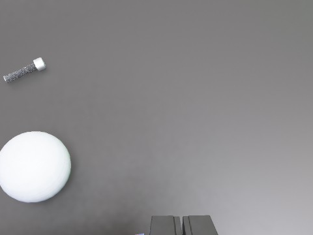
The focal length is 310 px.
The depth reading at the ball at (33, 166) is 16.0 cm.
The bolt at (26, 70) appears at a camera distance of 23.0 cm.
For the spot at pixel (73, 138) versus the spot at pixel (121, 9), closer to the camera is the spot at pixel (73, 138).
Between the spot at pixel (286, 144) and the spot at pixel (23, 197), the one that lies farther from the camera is the spot at pixel (286, 144).
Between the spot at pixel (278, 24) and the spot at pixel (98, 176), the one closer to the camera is the spot at pixel (98, 176).
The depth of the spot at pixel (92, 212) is 18.4 cm.
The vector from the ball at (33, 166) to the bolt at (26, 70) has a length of 9.8 cm.
